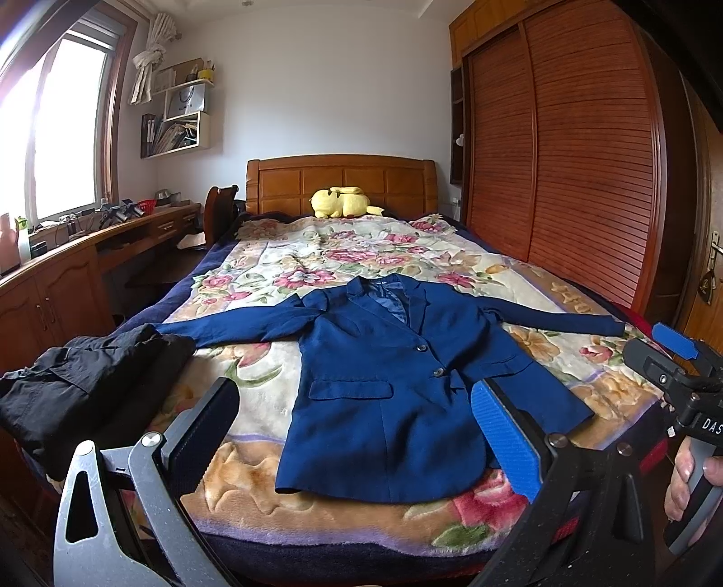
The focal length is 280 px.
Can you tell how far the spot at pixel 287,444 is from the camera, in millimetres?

297 mm

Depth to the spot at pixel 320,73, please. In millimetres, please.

1551 mm

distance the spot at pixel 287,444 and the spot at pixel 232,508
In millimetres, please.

107 mm

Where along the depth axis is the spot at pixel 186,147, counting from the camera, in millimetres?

1506 mm

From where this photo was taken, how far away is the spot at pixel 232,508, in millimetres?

215 mm

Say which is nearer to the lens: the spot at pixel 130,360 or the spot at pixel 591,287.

the spot at pixel 130,360

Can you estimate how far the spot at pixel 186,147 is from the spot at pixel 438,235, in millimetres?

1831 mm

